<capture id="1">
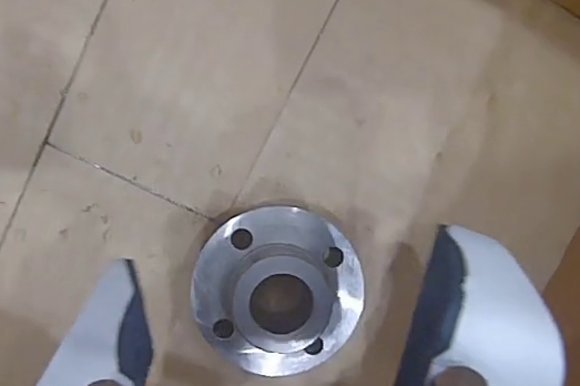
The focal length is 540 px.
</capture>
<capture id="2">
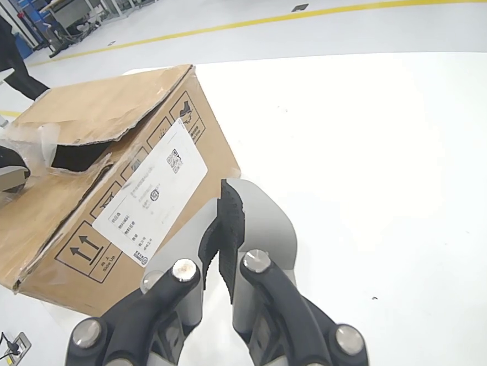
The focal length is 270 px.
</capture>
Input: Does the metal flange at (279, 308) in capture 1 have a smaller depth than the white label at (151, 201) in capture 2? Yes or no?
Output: yes
